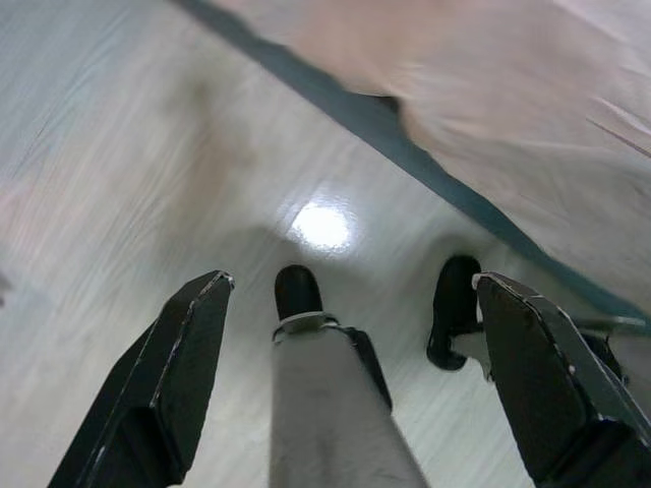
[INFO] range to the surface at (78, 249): 61.5 centimeters
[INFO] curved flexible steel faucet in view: no
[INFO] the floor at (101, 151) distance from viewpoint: 59.9 centimeters
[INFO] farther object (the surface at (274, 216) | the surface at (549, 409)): the surface at (274, 216)
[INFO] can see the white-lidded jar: no
